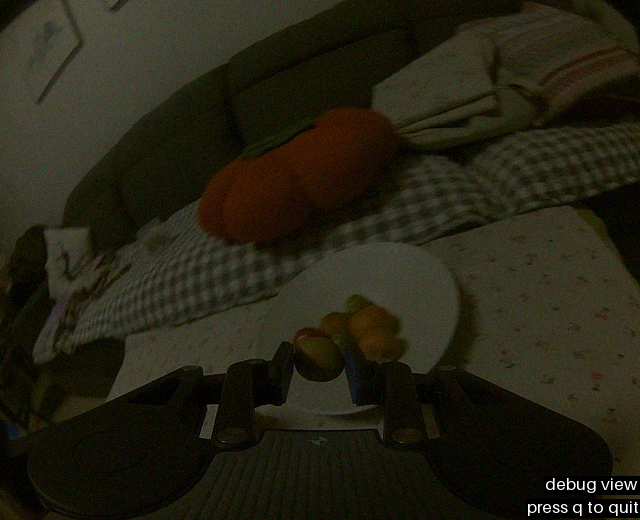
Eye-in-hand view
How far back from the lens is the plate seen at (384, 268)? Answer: 33.6 centimeters
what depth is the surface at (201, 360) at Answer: 39.6 centimeters
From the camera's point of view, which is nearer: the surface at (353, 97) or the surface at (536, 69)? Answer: The surface at (536, 69)
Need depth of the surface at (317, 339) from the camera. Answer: 13.8 centimeters
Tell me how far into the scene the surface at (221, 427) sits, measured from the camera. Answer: 6.0 centimeters
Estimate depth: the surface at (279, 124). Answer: 79.1 centimeters
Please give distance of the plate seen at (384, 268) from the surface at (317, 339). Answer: 21.5 centimeters
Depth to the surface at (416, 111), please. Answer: 46.6 centimeters
